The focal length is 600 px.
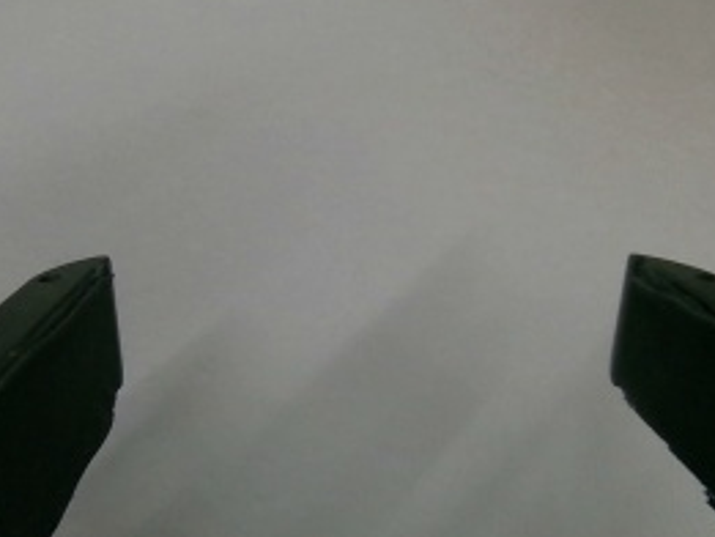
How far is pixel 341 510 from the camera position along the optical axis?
115mm

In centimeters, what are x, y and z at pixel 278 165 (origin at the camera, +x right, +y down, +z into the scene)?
(-2.1, -2.6, 15.0)

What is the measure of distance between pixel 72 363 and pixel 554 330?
10.5 centimetres

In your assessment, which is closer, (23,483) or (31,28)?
(23,483)

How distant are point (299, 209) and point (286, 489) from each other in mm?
64

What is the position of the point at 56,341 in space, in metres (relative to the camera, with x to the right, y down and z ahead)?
(-0.037, 0.009, 0.070)

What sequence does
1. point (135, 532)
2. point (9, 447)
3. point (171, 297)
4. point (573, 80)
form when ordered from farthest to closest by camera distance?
1. point (573, 80)
2. point (171, 297)
3. point (135, 532)
4. point (9, 447)

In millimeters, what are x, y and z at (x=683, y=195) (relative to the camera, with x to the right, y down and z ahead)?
(86, -19, 165)

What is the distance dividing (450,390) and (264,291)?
46 millimetres

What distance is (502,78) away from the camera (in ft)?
0.580

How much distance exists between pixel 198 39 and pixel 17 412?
0.134 m

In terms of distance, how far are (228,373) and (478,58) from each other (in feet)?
0.391

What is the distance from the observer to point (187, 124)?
0.153 meters

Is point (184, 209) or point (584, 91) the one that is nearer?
point (184, 209)

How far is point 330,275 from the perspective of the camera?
13.8cm

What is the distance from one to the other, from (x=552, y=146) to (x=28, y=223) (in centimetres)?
13.6

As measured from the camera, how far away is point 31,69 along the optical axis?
153mm

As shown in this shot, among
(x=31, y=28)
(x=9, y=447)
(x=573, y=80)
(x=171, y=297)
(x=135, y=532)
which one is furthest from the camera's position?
(x=573, y=80)

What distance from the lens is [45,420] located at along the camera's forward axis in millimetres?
68

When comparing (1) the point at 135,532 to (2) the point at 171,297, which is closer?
(1) the point at 135,532

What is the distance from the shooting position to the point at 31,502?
65 mm

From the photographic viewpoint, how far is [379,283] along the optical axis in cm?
13.9

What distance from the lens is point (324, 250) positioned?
0.462ft
